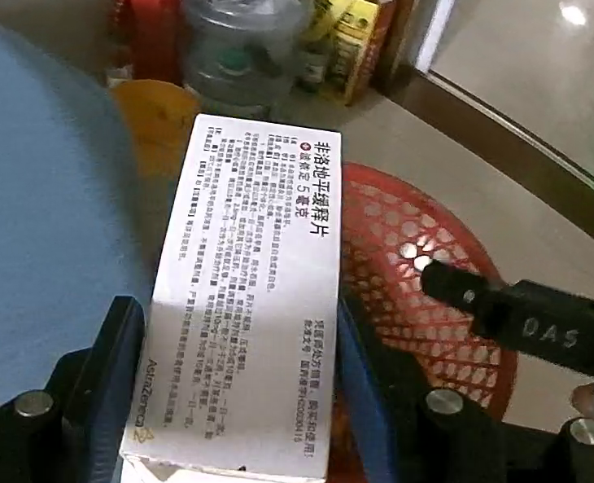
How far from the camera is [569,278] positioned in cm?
109.7

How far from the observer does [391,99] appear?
4.404ft

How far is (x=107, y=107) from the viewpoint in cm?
33.6

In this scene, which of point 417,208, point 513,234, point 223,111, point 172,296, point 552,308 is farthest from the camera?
point 513,234

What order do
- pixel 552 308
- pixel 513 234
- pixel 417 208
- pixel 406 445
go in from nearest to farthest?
pixel 406 445, pixel 552 308, pixel 417 208, pixel 513 234

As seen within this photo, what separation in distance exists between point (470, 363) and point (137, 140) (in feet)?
2.416

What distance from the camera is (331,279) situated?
4.76 inches

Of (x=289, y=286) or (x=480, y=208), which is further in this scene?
(x=480, y=208)

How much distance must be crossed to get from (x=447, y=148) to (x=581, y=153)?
56.4 centimetres

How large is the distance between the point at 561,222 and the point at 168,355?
1.332 m

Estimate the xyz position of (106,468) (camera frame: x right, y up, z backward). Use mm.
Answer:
(-32, -41, -77)

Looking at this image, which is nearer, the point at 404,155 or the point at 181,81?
the point at 181,81

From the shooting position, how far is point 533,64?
5.618ft

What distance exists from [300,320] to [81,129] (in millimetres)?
223

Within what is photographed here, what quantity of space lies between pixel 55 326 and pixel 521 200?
1243 millimetres

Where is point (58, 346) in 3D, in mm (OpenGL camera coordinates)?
(-102, -48, -197)

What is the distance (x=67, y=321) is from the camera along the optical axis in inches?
8.07

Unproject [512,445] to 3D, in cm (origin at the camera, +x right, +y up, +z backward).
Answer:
(3.8, -3.6, -7.7)

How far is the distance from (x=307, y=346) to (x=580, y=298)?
0.117 metres

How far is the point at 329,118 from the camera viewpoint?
4.038 ft

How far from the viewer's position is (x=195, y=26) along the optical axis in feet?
2.838

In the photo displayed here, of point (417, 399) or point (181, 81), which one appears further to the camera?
point (181, 81)

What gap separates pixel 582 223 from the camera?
122.8 centimetres
